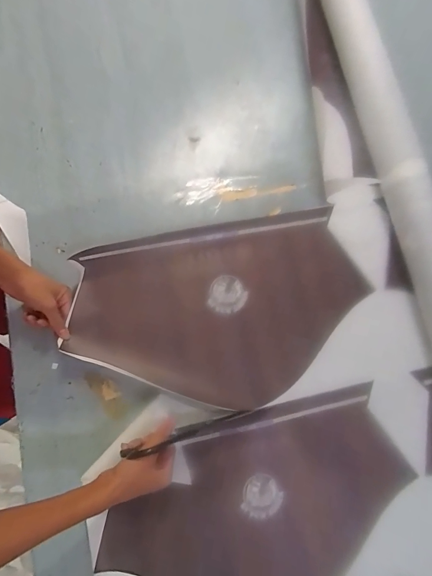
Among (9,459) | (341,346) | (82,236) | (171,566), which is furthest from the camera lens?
(9,459)

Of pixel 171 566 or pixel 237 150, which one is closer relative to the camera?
pixel 171 566

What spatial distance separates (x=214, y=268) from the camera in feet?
1.903

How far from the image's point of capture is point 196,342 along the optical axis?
0.547m

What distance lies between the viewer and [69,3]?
0.786m

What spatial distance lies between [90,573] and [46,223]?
0.570 meters

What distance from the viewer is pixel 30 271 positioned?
1.616ft

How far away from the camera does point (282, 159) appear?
0.673 m

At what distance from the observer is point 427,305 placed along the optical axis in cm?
60.4

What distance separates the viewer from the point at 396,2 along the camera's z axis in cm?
116.6

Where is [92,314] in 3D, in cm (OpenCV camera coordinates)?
(-20.3, 4.4, 54.1)

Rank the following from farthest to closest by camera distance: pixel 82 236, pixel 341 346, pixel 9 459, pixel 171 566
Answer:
1. pixel 9 459
2. pixel 341 346
3. pixel 82 236
4. pixel 171 566

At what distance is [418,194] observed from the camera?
1.936ft

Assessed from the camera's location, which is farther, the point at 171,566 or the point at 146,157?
the point at 146,157

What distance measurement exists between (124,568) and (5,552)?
0.215m

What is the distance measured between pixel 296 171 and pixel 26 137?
1.749 feet

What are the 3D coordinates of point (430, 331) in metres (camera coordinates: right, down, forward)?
(0.391, 0.080, 0.594)

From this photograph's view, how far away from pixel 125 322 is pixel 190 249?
169 mm

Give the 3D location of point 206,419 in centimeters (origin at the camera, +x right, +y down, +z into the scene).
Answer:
(-1.5, 21.1, 51.8)

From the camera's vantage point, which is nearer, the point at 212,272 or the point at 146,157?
the point at 212,272

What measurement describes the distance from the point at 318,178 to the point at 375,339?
0.333 meters

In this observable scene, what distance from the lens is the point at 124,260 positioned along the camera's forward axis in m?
0.566

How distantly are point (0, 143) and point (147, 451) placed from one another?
0.626m
